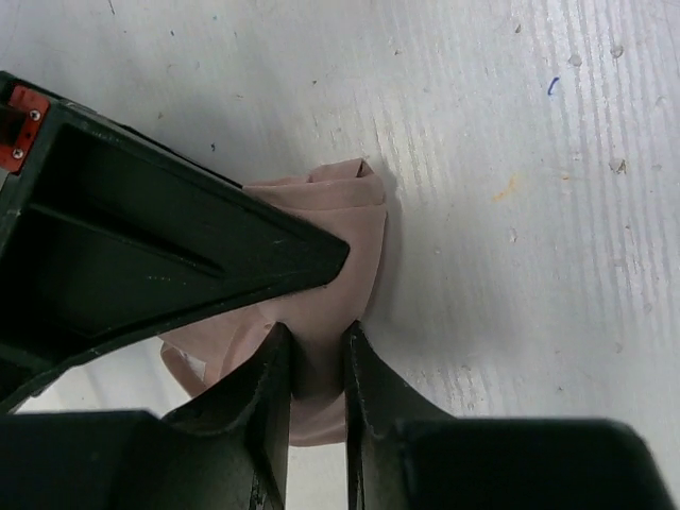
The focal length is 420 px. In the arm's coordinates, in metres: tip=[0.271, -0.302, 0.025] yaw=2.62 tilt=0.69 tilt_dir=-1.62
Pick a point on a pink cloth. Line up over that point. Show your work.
Pink cloth: pixel (341, 197)
Where the gripper would land: (324, 326)
Error right in the picture ≈ 0.008 m
Error up in the picture ≈ 0.047 m
Picture right, in the arm's axes = (cos(yaw), sin(yaw)) = (cos(2.62), sin(2.62)) = (-0.867, 0.498)
Picture up, in the arm's axes = (-sin(yaw), cos(yaw)) = (-0.498, -0.867)
Move = error right × picture right + error up × picture up = 0.008 × (-0.867, 0.498) + 0.047 × (-0.498, -0.867) = (-0.030, -0.037) m
Target = tip + move = (0.271, -0.302) + (-0.030, -0.037) = (0.241, -0.339) m
Length of the move = √((-0.030)² + (-0.037)²) = 0.048 m
Lined up already (within 0.02 m)? 0.048 ≥ 0.02, so no
